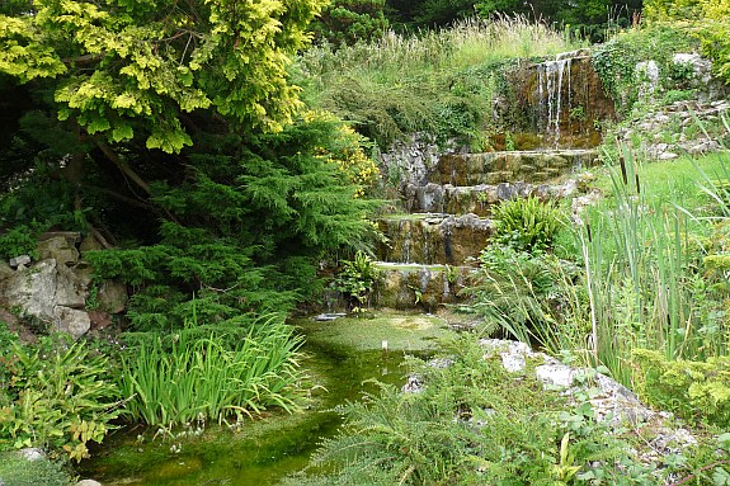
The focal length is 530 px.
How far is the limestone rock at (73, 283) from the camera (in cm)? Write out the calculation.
Endpoints: (71, 267), (71, 308)
Actual size ≈ 26.7 cm
Size in pixels = 308 − 267 = 41 px
Distance from the camera = focal length × actual size / size in pixels = 530 × 26.7 / 41 = 345.1 cm
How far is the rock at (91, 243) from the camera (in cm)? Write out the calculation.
Endpoints: (79, 246), (103, 246)
Actual size ≈ 17.7 cm
Size in pixels = 103 − 79 = 24 px
Distance from the camera = focal length × actual size / size in pixels = 530 × 17.7 / 24 = 390.9 cm
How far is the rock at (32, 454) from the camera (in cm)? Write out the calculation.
Endpoints: (18, 454), (45, 454)
Actual size ≈ 12.6 cm
Size in pixels = 45 − 18 = 27 px
Distance from the camera = focal length × actual size / size in pixels = 530 × 12.6 / 27 = 247.3 cm
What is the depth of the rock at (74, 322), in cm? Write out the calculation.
Endpoints: (52, 322), (91, 322)
Actual size ≈ 24.2 cm
Size in pixels = 91 − 52 = 39 px
Distance from the camera = focal length × actual size / size in pixels = 530 × 24.2 / 39 = 328.9 cm
